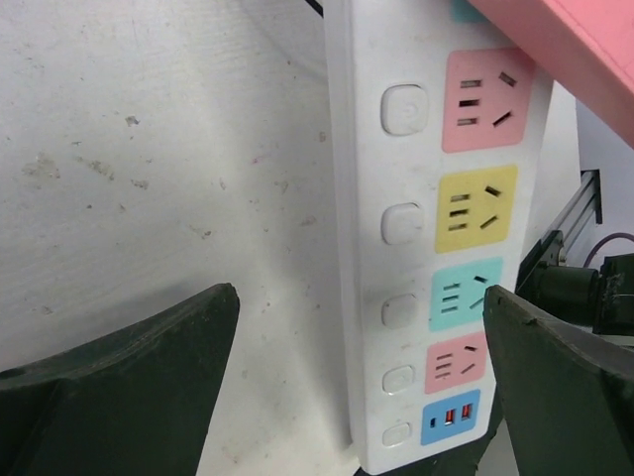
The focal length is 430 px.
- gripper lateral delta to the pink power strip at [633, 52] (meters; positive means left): -0.072
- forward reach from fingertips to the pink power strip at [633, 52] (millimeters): 28
